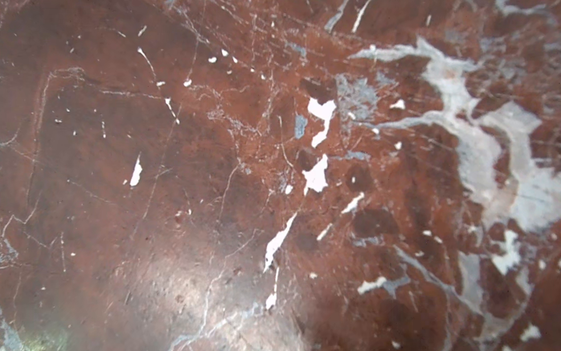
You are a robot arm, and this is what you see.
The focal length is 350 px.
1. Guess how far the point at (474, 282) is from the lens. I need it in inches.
4.4 inches.
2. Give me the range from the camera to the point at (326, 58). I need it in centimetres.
13.7 centimetres.
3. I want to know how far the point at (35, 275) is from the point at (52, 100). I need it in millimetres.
83 millimetres.
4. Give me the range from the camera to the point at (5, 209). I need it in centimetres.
18.1 centimetres.
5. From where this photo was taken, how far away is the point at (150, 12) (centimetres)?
16.8 centimetres.
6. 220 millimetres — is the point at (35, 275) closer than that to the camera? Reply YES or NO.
YES.
